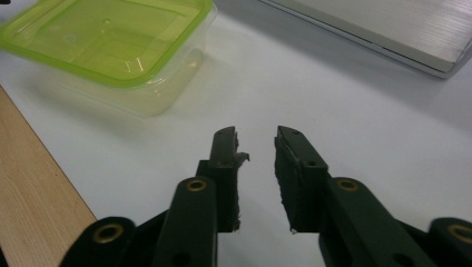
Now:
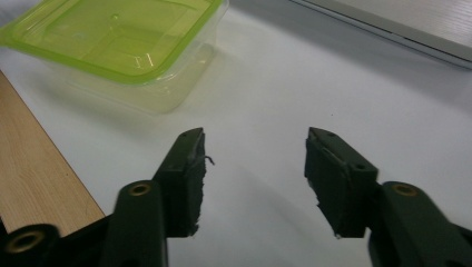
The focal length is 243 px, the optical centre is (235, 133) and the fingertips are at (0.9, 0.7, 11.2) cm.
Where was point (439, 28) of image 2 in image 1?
[414, 40]
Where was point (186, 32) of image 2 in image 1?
[176, 37]
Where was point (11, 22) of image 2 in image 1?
[3, 24]
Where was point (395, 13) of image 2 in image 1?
[375, 25]
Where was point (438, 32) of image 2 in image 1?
[412, 44]
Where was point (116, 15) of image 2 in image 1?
[107, 19]
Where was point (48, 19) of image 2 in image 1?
[40, 21]
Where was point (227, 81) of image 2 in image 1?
[215, 86]
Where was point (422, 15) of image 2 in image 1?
[399, 27]
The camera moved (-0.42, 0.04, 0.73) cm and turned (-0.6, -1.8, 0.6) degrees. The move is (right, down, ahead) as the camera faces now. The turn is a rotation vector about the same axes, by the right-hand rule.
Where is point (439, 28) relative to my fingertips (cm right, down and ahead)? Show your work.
In image 1: (414, 40)
Lens distortion: small
With the camera's turn undone = (414, 40) rotated by (0.6, 1.8, -0.6) degrees = (426, 33)
Shift in x = 426 - 439 = -13 px
Pixels from centre = 426 - 235 = 191 px
Depth = (focal length × move right - pixels from centre × move ahead) / shift = (243 × (-0.42) - 191 × 0.73) / (-13) = (-102.06 - 139.43) / (-13) = -241.49 / (-13) = 18.6 cm
Right of the camera ≈ 15.8 cm
Down from the camera ≈ -8.1 cm
From the fingertips = (right, down, depth) - fingertips = (15.8, -8.1, 18.6) - (0.9, 0.7, 11.2) = (14.9, -8.8, 7.4) cm
If I closed now, would that point be between the fingertips? no
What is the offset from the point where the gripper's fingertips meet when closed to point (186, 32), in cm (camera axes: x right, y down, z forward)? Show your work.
In image 1: (176, 37)
Lens distortion: small
With the camera's turn undone = (176, 37) rotated by (0.6, 1.8, -0.6) degrees = (183, 35)
Shift in x = 183 - 186 = -3 px, too small to triangulate
Estimated depth ≈ 16.2 cm
Right of the camera = (x - centre x) × depth / focal length = (186 - 235) × 16.2 / 243 = -3.3 cm
Down from the camera = (y - centre y) × depth / focal length = (32 - 133) × 16.2 / 243 = -6.7 cm
From the fingertips = (right, down, depth) - fingertips = (-3.3, -6.7, 16.2) - (0.9, 0.7, 11.2) = (-4.2, -7.4, 5.0) cm
If I closed now, would that point be between the fingertips? no
